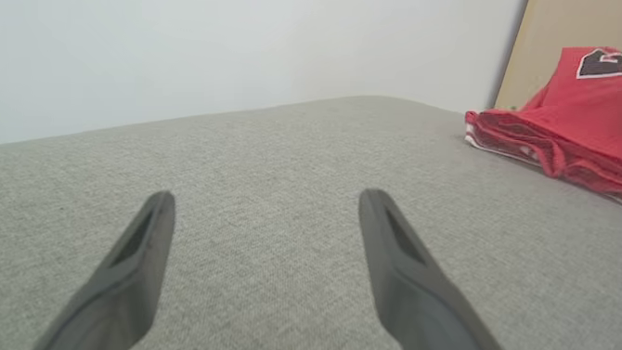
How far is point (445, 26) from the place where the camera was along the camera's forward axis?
998mm

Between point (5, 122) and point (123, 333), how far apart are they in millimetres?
439

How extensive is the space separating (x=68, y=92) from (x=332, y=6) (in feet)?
1.413

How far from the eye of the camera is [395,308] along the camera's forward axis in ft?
0.269

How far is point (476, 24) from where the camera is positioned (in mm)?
1102

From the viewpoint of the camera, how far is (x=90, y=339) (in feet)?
0.221

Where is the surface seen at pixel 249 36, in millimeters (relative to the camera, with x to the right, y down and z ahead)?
(-85, -190, 618)

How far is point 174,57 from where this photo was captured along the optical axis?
21.31 inches

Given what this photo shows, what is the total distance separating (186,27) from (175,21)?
0.017m

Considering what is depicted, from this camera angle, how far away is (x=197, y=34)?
1.821 feet

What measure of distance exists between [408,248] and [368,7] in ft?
2.505

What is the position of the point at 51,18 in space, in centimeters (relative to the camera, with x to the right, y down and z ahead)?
(-25.3, -15.4, 41.6)

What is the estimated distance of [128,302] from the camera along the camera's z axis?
77 millimetres

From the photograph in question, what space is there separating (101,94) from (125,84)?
0.102ft

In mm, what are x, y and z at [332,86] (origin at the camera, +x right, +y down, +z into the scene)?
(36, -152, 792)

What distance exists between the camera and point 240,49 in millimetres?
614

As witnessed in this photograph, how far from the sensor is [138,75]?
51.3cm
